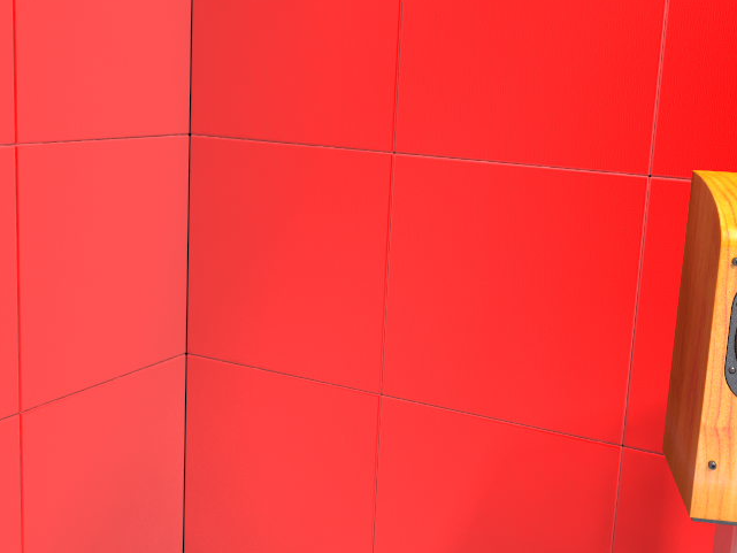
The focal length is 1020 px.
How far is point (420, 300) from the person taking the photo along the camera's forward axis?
2.03m

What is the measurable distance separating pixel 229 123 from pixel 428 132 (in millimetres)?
467

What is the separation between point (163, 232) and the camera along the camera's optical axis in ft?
7.22

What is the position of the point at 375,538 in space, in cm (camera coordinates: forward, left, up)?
(217, -1, -56)

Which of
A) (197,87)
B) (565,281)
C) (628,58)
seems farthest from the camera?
(197,87)

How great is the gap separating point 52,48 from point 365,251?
712 millimetres

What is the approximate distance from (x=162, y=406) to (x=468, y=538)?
2.42 ft

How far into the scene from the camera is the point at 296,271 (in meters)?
2.16

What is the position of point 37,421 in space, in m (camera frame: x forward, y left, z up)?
(1.94, 0.63, -0.28)

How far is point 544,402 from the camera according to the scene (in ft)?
6.38

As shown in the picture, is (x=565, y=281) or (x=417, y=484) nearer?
(x=565, y=281)

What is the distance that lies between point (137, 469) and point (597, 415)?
3.29 feet

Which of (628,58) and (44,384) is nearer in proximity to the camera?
(628,58)

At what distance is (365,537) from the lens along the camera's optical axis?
86.0 inches

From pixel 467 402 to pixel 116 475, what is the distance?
77 centimetres

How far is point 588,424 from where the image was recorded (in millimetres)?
1911

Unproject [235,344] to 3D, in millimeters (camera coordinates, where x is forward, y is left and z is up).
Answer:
(2265, 296, -150)

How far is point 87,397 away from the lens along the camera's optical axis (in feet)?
6.76

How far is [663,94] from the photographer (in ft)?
5.75

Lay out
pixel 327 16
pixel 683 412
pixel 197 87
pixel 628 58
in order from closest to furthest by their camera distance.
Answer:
pixel 683 412 < pixel 628 58 < pixel 327 16 < pixel 197 87

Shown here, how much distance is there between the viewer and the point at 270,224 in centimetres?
217

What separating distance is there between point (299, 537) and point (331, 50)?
3.48 ft
